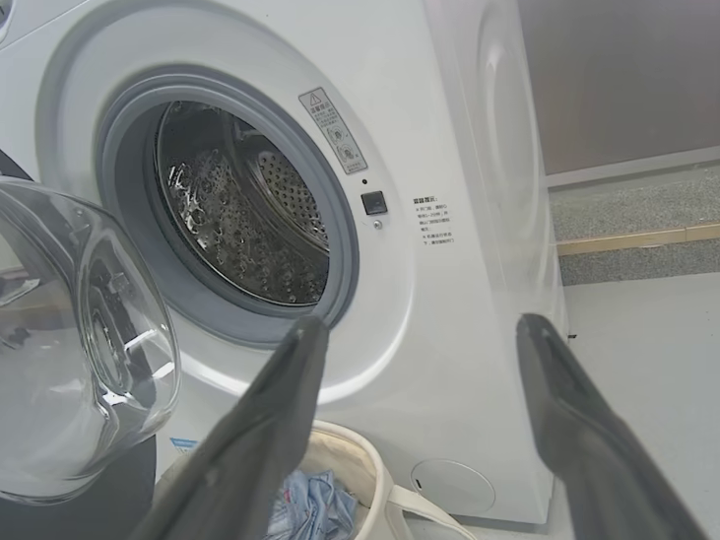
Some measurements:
Q1. Looking at this photo, what's the depth of the basket at (376,534)?
1. 17.6 centimeters
2. 49.0 centimeters
3. 34.8 centimeters
4. 24.7 centimeters
A1. 2. 49.0 centimeters

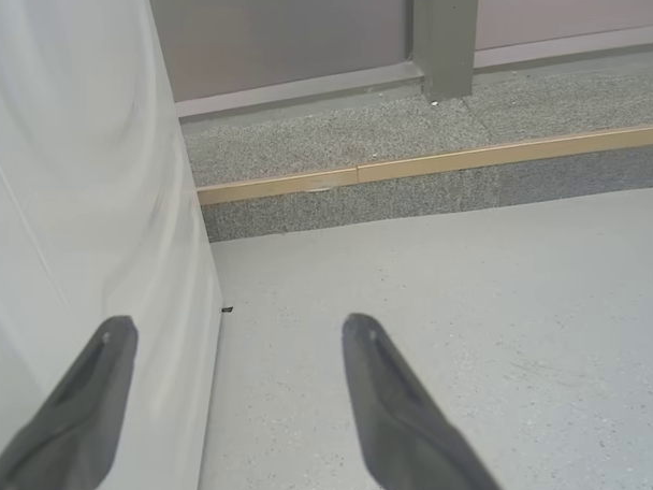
Q2. Looking at this photo, what's the depth of the point at (192,226)?
1. 31.7 centimeters
2. 67.6 centimeters
3. 144.3 centimeters
4. 14.9 centimeters
A2. 2. 67.6 centimeters

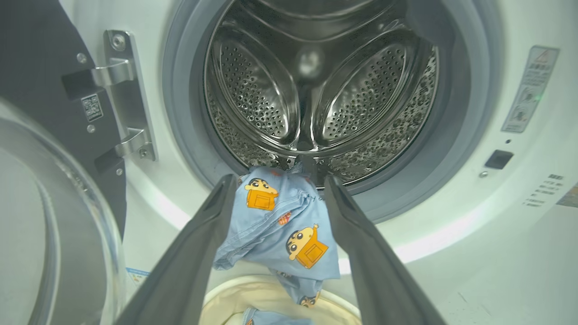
Q3. Looking at this photo, what's the depth of the point at (337,198)?
1. 9.3 centimeters
2. 4.7 centimeters
3. 6.6 centimeters
A3. 1. 9.3 centimeters

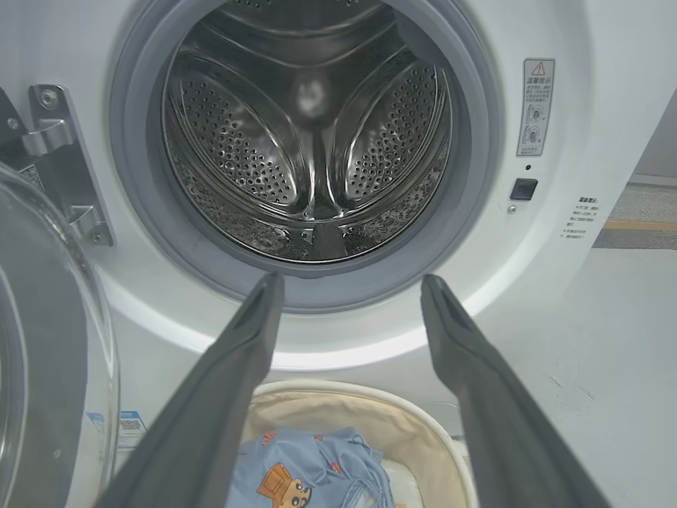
Q4. Looking at this photo, what's the depth of the clothes at (308,472)?
1. 166.5 centimeters
2. 59.1 centimeters
3. 99.2 centimeters
4. 35.2 centimeters
A4. 4. 35.2 centimeters

